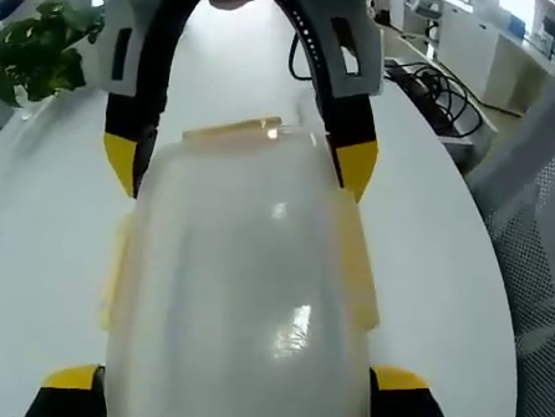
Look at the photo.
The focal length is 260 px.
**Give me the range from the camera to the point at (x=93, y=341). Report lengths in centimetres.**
The point at (x=93, y=341) sits about 15.2 centimetres away.

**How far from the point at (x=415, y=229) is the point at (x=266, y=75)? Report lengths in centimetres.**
Close to 28.0 centimetres.

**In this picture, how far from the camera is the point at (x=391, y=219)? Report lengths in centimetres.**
About 19.4 centimetres from the camera.

